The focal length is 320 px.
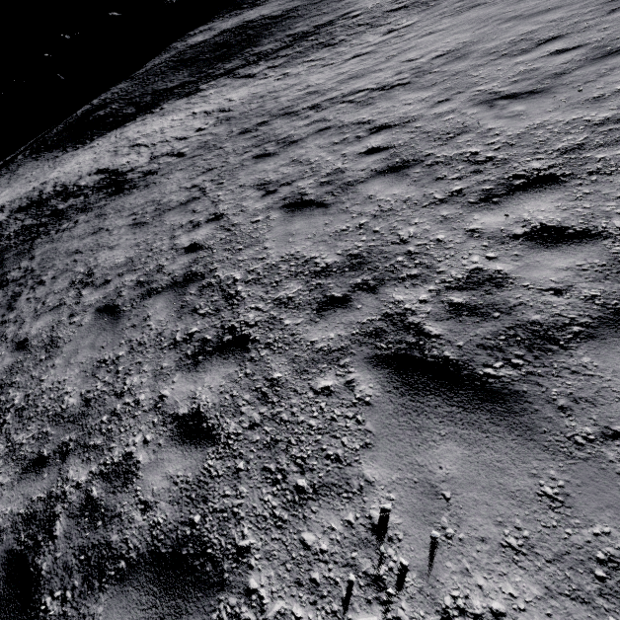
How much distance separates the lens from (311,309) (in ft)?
12.4

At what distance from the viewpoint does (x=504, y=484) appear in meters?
1.99

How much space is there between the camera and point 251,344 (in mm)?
3789

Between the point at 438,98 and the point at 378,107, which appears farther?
the point at 378,107

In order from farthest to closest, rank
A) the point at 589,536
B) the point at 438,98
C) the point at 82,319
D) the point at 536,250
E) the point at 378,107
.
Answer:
1. the point at 378,107
2. the point at 438,98
3. the point at 82,319
4. the point at 536,250
5. the point at 589,536

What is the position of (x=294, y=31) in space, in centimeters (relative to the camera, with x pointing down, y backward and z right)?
(-2492, -2806, -136)

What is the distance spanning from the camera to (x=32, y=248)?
1243 cm

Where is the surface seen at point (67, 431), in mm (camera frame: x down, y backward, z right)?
(1555, -4066, -3094)

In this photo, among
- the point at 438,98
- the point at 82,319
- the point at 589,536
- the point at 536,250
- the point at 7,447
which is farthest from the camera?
the point at 438,98

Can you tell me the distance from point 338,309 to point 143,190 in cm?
1151

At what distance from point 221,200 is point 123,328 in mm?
3890

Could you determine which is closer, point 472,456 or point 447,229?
point 472,456

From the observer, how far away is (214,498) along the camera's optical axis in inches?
106

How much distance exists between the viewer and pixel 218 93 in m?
21.7

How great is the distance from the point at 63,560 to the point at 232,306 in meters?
3.02

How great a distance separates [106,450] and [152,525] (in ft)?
4.17

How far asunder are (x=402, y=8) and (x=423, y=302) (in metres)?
24.2

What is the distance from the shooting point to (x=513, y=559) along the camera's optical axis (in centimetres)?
176

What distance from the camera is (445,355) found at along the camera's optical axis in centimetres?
272

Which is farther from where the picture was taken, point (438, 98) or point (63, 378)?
point (438, 98)

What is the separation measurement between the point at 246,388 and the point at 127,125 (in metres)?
31.4

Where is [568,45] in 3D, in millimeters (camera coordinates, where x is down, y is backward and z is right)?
(-5224, -6178, 5106)

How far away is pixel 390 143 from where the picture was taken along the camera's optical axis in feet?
20.2
